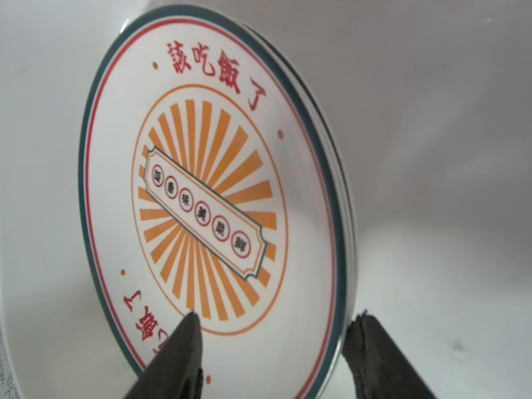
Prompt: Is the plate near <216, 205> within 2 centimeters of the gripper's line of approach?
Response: no

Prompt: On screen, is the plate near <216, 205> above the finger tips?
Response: yes

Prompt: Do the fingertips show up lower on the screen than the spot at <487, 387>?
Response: no

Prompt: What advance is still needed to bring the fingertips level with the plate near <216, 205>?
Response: 5.6 centimeters

